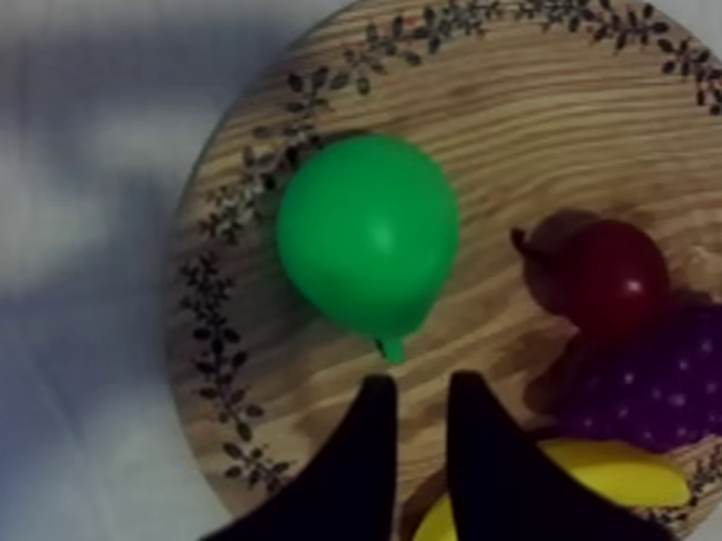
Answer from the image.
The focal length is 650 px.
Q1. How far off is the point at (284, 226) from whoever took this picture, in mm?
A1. around 245 mm

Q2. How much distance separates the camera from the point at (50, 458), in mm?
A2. around 277 mm

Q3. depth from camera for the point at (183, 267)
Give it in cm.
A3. around 26.9 cm

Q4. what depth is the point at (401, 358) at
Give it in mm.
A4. around 292 mm

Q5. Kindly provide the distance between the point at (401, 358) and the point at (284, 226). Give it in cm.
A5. around 8.7 cm

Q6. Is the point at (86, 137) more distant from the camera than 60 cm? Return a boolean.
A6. false

